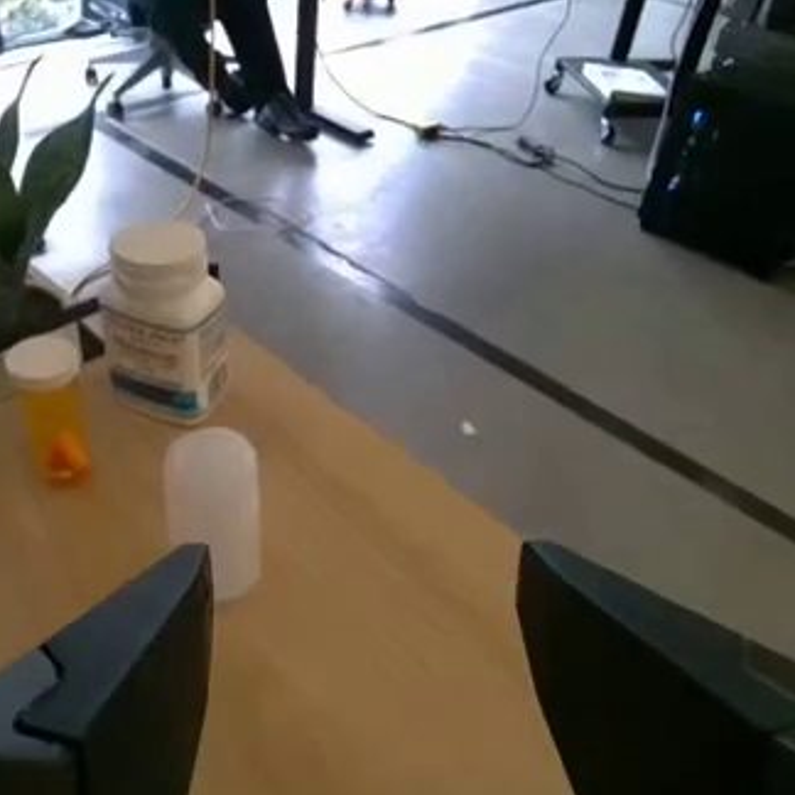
Q1. To close the sideways distance to the white labelled bottle located at (165, 325), should the arm shift left or right as seen by the wrist camera?
A1. left

Q2. If a level laser beam moves upward across the image from its bottom, which of the all-white bottle located at (214, 506) or the white labelled bottle located at (165, 325) does it cross first?
A2. the all-white bottle

Q3. Which way should I slide the picture under the crop box to centre the white labelled bottle located at (165, 325), right or left?
A3. right

Q4. If I'm facing the camera, should I look to my right or left of the orange bottle located at (52, 415) to find the all-white bottle located at (214, 506)?
A4. left

Q5. Would it be wrong to deny that the all-white bottle located at (214, 506) is to the right of the orange bottle located at (52, 415), from the camera's perspective?
A5. yes

